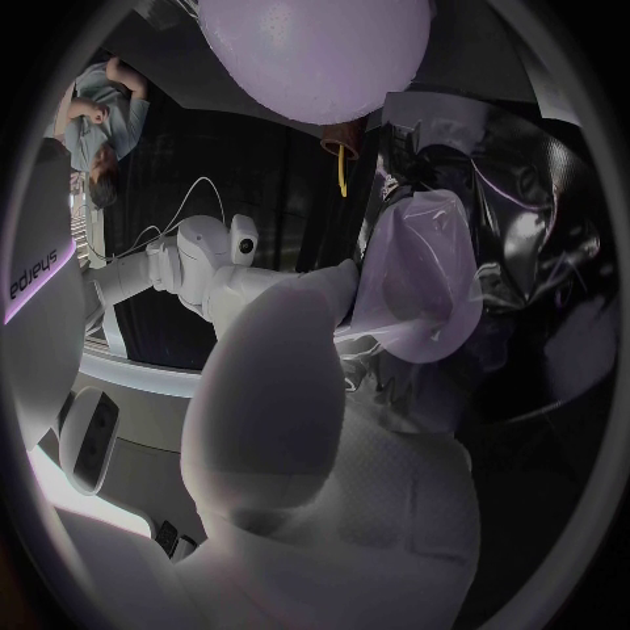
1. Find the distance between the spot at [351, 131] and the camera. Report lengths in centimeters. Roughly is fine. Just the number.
26
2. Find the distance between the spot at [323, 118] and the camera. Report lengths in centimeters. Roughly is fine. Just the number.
11
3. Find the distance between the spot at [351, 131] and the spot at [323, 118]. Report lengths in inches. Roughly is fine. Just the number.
8
